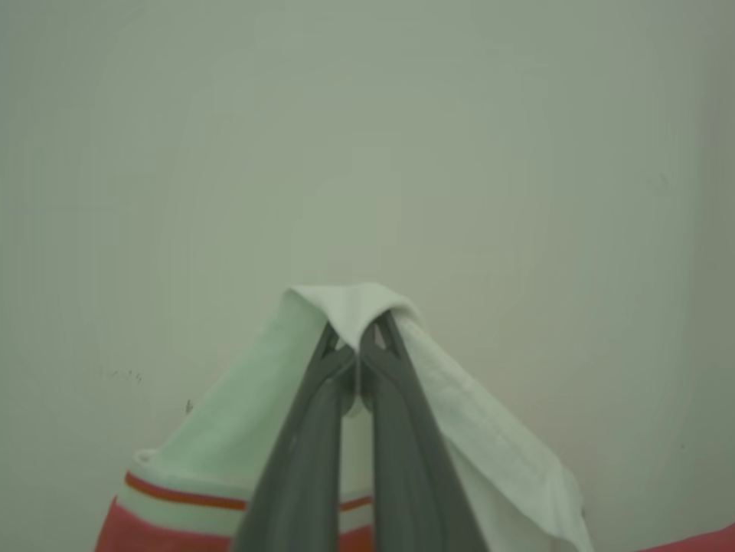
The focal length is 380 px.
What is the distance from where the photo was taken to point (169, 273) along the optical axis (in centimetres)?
21.1

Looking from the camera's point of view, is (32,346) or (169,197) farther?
(169,197)

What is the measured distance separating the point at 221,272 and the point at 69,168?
0.10m

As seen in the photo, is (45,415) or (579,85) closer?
(45,415)

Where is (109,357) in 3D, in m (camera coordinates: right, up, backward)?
(-0.142, -0.045, -0.195)

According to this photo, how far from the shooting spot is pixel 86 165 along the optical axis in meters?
0.21

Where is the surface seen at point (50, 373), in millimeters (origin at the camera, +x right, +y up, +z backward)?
(-167, -51, -182)

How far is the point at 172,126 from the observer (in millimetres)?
238

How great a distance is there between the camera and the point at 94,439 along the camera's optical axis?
7.44 inches

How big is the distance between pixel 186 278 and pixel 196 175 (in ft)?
0.23

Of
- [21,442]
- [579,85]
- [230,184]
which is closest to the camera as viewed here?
[21,442]

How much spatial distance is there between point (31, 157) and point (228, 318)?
5.75 inches

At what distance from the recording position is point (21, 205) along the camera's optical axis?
190mm

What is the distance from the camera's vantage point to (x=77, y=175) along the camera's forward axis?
0.21 meters

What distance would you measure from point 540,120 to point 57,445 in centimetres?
51.8

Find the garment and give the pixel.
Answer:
[230,437]

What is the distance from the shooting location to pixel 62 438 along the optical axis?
0.598 feet

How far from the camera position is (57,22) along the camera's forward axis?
0.28 metres
